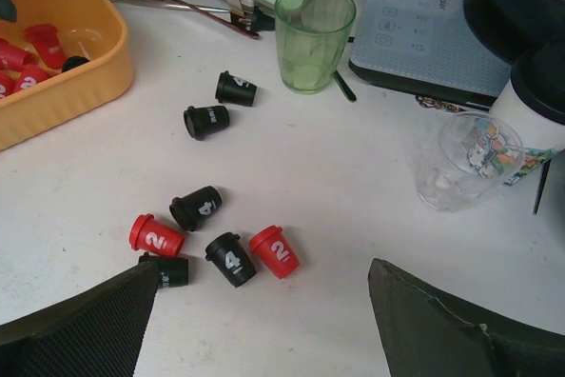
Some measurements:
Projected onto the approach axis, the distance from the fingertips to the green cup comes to thirty-seven centimetres.
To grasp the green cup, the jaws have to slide right.
